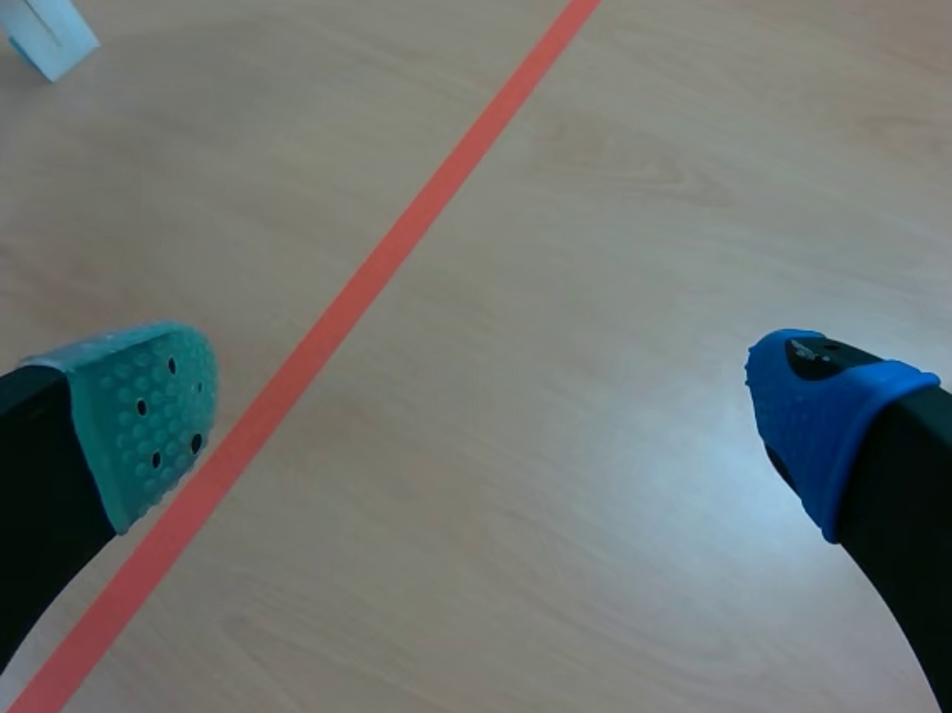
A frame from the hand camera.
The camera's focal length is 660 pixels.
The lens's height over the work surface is 0.320 m.
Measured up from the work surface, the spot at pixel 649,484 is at 0.000 m.
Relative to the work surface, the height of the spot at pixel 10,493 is 0.245 m.
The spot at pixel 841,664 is 0.000 m above the work surface.
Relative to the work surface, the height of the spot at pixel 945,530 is 0.244 m.
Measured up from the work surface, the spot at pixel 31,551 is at 0.239 m.
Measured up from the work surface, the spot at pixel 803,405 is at 0.229 m.
